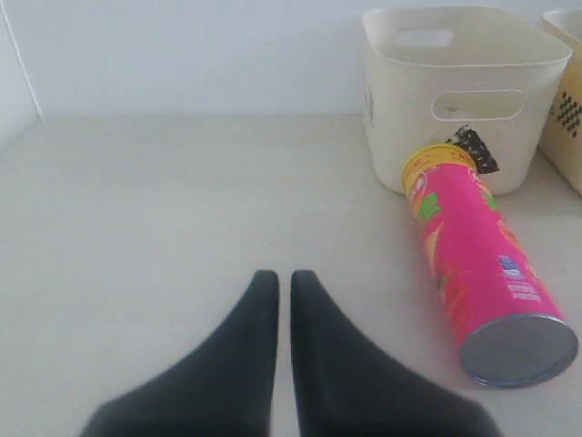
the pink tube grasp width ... 6.1 centimeters
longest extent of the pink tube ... 21.9 centimeters
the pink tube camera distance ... 30.0 centimeters
